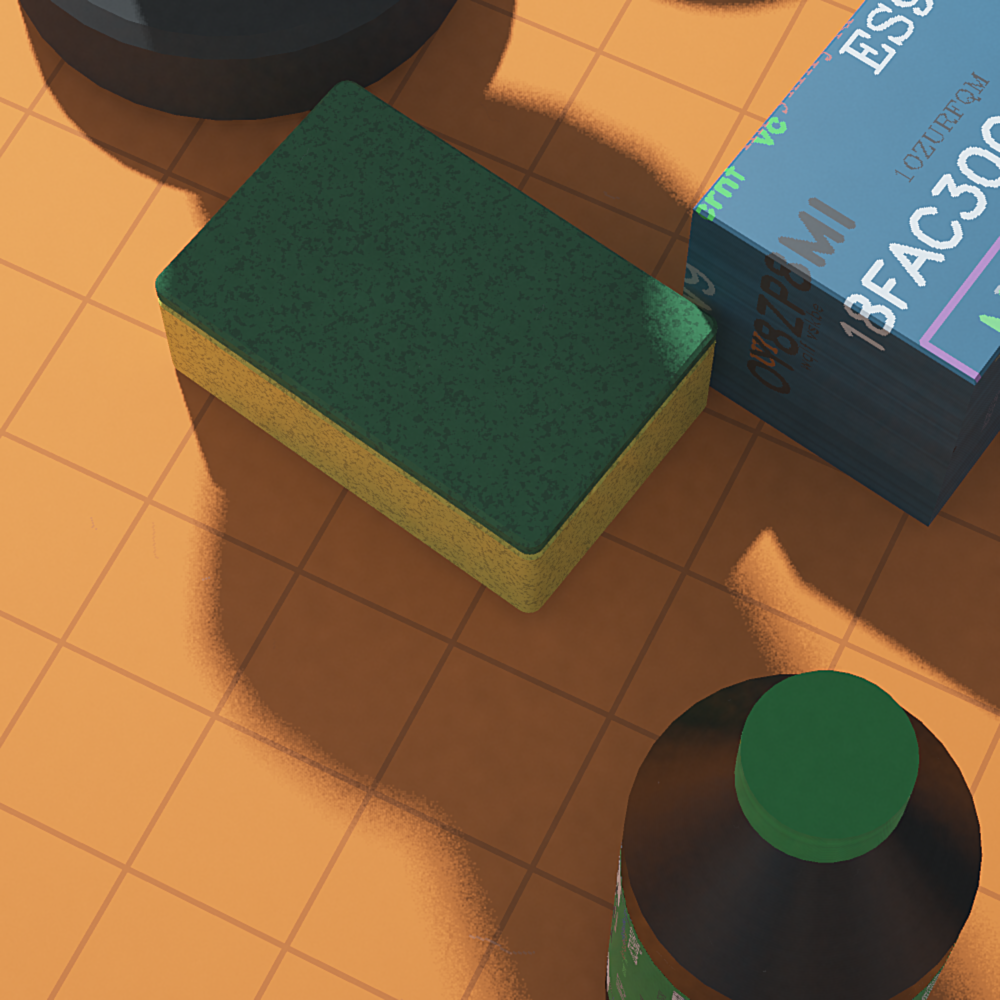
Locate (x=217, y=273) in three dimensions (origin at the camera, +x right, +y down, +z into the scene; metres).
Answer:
(-0.065, -0.052, 0.642)

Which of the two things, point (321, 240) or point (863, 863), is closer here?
point (863, 863)

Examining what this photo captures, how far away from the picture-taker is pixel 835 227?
607mm

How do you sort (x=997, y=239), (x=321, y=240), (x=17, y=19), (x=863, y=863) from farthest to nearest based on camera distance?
(x=17, y=19) > (x=321, y=240) > (x=997, y=239) > (x=863, y=863)

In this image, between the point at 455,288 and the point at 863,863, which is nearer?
the point at 863,863

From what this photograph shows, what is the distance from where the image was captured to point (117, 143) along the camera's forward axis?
2.308 ft

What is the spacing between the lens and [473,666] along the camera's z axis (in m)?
0.644

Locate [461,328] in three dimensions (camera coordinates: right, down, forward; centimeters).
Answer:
(-0.9, -3.9, 63.5)

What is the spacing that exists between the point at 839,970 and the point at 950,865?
2.8 cm

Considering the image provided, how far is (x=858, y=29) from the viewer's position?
62.9cm

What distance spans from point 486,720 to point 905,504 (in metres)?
0.111

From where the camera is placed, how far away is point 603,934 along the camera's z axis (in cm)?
61.7

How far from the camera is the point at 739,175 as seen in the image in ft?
2.011

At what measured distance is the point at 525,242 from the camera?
0.645 metres

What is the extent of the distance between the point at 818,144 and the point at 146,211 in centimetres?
17.6

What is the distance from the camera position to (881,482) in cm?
65.5

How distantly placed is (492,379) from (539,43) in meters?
0.125

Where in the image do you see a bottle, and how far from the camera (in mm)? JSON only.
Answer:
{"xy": [793, 850], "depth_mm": 474}
